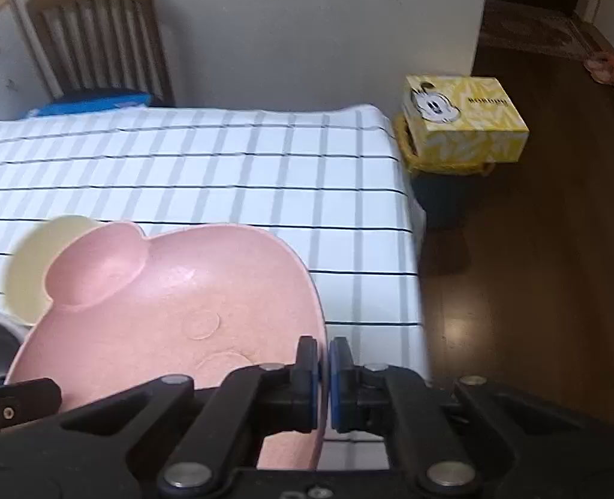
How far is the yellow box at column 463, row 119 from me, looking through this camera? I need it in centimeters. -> 100cm
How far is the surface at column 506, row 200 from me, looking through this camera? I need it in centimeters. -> 138cm
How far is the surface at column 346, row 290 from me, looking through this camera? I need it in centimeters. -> 37cm
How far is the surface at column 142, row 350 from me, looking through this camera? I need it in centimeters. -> 21cm
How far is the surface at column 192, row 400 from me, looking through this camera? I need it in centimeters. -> 9cm
